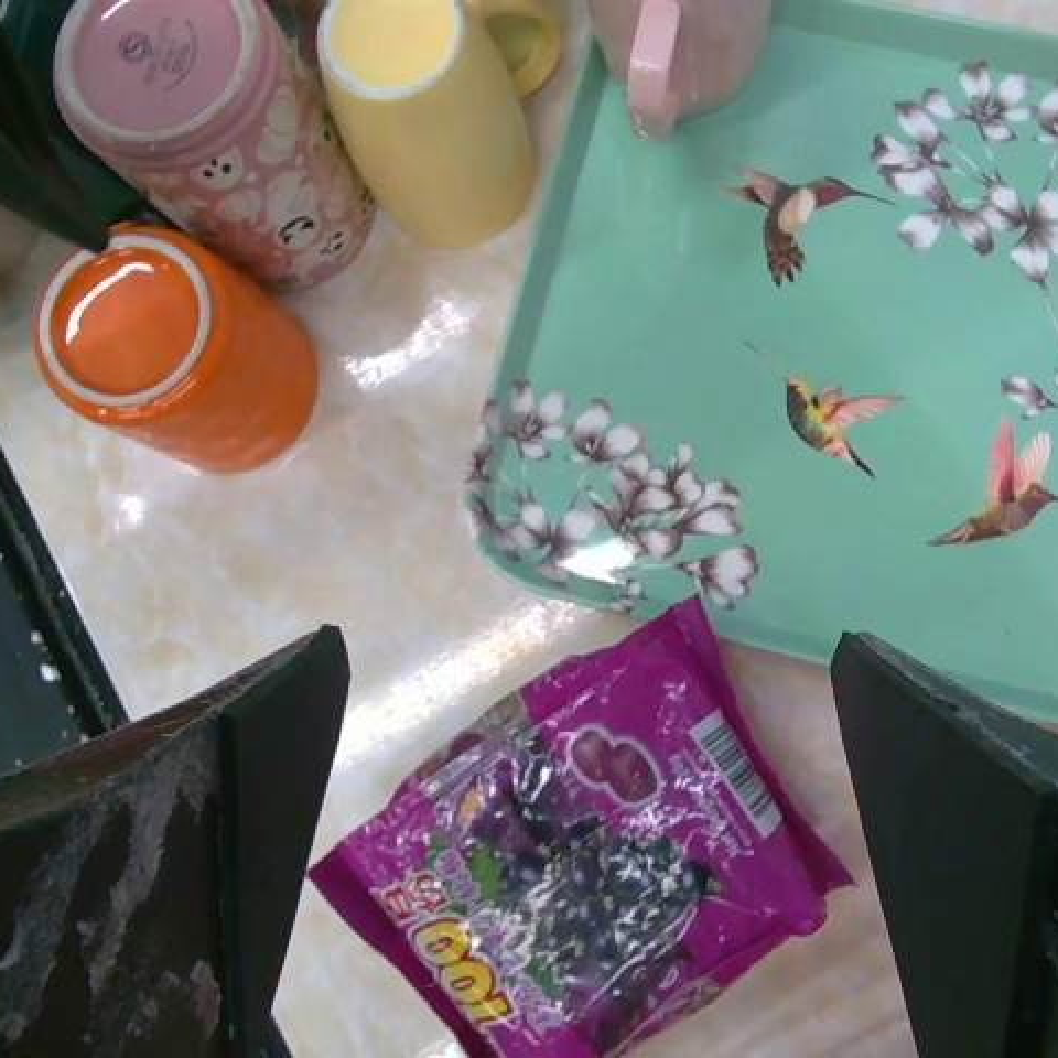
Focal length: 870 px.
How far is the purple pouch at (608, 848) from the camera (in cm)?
33.0
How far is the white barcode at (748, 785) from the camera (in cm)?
31.5
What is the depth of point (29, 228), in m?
0.427
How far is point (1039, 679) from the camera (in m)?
0.378
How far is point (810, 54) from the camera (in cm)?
41.8
